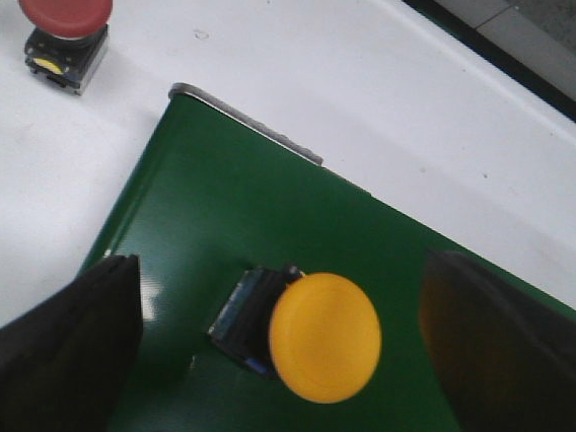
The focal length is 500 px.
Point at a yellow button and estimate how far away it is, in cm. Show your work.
Location: (325, 325)
Opposite edges: (270, 337), (380, 337)
Size in the image = 380 - 270 = 110 px
Actual size ≈ 3.1 cm
Distance = focal length × actual size / size in the image = 500 × 3.1 / 110 = 14.1 cm
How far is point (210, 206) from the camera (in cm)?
22.5
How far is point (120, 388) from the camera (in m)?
0.10
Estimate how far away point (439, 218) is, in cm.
35.5
